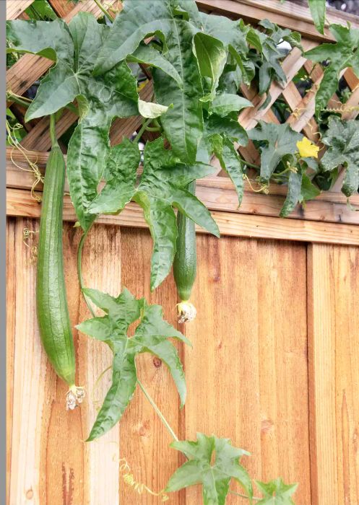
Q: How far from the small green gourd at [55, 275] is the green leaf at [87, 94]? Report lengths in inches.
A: roughly 10 inches
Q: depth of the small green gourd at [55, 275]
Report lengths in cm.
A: Depth: 112 centimetres.
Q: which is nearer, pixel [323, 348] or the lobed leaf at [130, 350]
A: the lobed leaf at [130, 350]
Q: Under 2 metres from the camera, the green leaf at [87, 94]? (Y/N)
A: Y
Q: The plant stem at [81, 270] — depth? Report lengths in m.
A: 1.23 metres.
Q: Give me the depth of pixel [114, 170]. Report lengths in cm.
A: About 116 centimetres.
